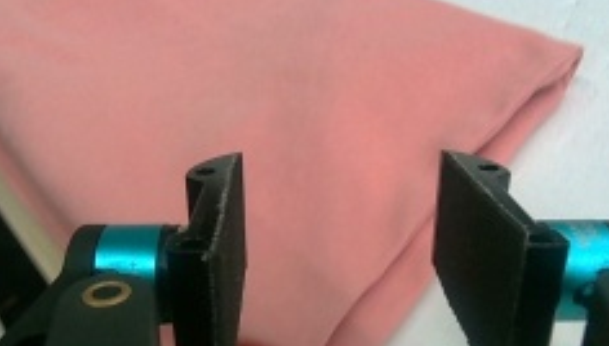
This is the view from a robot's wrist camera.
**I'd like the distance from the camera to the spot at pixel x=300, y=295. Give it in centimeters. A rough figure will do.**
It's about 15 centimeters away.

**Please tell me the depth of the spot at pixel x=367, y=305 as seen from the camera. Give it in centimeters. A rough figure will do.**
The camera is 15 centimeters from the spot at pixel x=367, y=305.

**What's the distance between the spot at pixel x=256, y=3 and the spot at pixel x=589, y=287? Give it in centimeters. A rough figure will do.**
The distance is about 22 centimeters.

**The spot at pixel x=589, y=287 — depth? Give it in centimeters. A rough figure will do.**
The depth is 8 centimeters.

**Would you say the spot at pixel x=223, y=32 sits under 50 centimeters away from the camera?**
Yes

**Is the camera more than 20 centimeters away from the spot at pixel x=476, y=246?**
No

